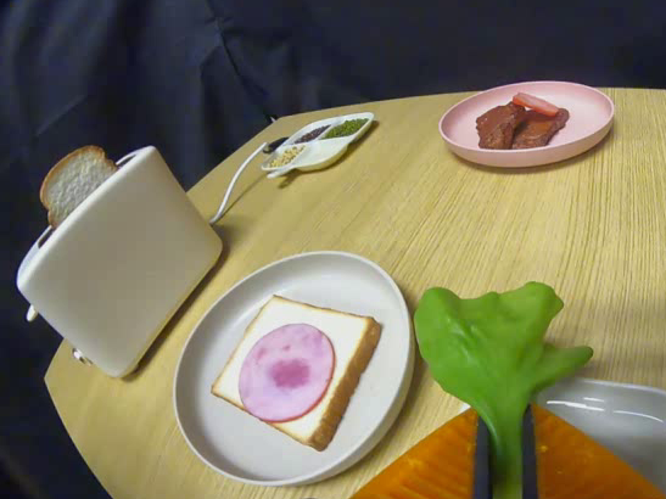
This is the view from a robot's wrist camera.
[request] Determine whether the lettuce at (492, 351) or the bread at (351, 375) is closer to the camera.
A: the bread B: the lettuce
[reply] B
[request] Distance, the spot at (255, 443) to the bread at (351, 375)?
A: 1.9 inches B: 3.6 inches C: 1.0 inches
[reply] B
[request] Compare the depth of the white tray at (662, 425) and the spot at (554, 123); which is closer to the camera?
A: the spot at (554, 123) B: the white tray at (662, 425)
[reply] B
[request] how far away is the spot at (255, 443) from the camera in this shot
A: 9.5 inches B: 28.8 inches C: 16.5 inches
[reply] A
[request] So how far away from us is the spot at (592, 151) in this picture?
A: 6.9 inches B: 12.7 inches C: 23.4 inches
[reply] B
[request] Find the depth of the spot at (267, 465).
A: 5.6 inches B: 8.7 inches
[reply] B
[request] please estimate depth for the spot at (436, 191)
A: 15.1 inches B: 22.0 inches C: 32.0 inches
[reply] A
